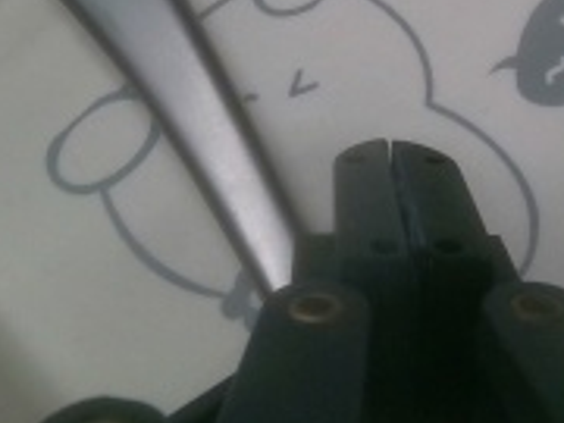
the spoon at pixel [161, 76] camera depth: 11.6cm
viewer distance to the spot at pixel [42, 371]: 11.5cm
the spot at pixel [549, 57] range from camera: 11.6cm
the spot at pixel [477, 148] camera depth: 11.5cm
